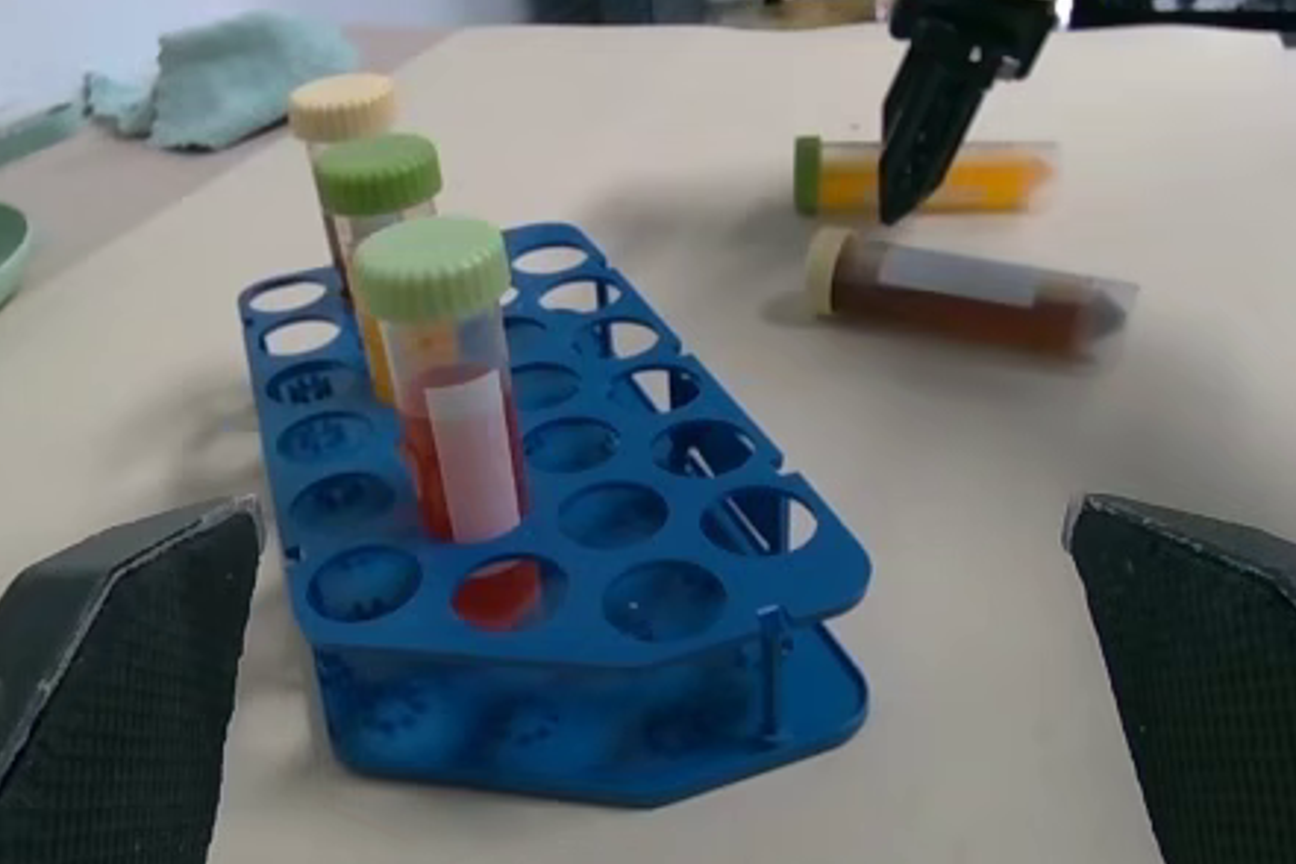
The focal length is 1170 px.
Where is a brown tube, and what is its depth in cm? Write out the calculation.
Location: (862, 277)
Edges: (809, 268), (1117, 328)
Span in pixels = √((1117 - 809)² + (328 - 268)²) = 314 px
True span ≈ 11.1 cm
Distance from the camera = focal length · true span / span in pixels = 1170 · 11.1 / 314 = 41.4 cm
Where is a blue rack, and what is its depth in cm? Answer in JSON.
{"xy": [562, 697], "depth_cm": 29.1}
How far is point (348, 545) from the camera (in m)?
0.290
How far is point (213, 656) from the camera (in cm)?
8.9
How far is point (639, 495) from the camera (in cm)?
29.9
